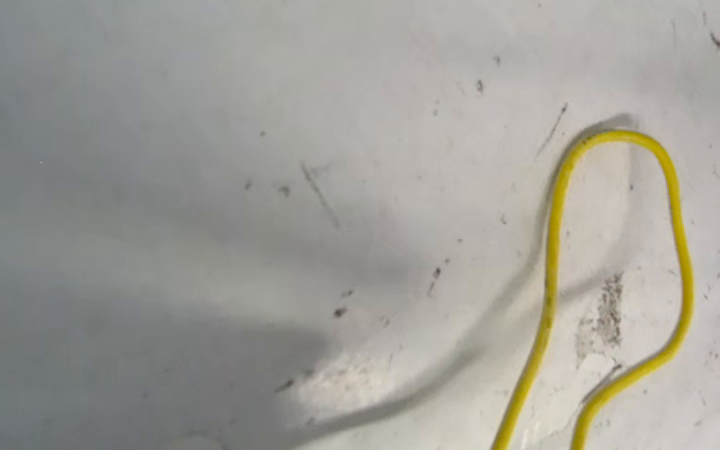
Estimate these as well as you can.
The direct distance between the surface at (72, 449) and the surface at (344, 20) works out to 2.7 in.
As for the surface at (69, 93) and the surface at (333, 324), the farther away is the surface at (333, 324).
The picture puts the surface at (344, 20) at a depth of 4.0 in.
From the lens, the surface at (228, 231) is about 4.0 in away.
